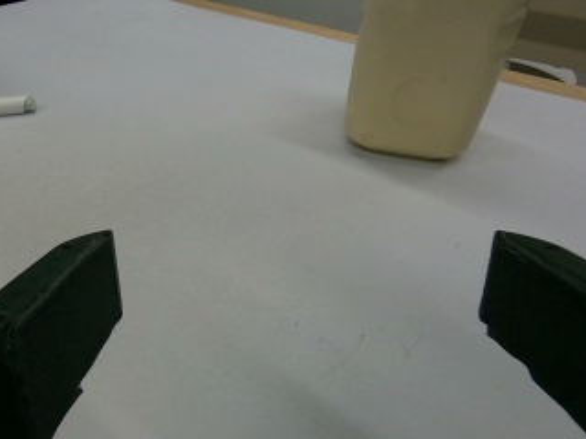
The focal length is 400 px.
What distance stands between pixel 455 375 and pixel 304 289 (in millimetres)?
68

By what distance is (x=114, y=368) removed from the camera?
0.486 ft

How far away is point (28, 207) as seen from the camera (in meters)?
0.214

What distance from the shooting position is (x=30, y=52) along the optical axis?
389 mm

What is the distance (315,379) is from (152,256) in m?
0.097

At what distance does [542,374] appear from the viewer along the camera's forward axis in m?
0.079

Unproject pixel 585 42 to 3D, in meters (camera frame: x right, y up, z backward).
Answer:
(0.820, 0.498, -1.180)

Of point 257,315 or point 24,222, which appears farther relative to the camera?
point 24,222

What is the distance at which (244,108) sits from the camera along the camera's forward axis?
1.032ft

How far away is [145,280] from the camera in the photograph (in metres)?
0.181

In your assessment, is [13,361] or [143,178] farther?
[143,178]

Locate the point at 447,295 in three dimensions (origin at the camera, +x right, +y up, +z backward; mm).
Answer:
(70, -34, -186)

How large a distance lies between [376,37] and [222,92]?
156 mm

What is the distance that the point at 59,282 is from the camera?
0.065 metres

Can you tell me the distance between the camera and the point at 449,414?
14.5 centimetres

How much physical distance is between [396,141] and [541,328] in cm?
19.1

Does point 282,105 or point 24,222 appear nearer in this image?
point 24,222

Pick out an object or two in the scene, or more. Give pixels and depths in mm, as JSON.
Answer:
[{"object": "cup", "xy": [425, 74], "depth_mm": 225}]
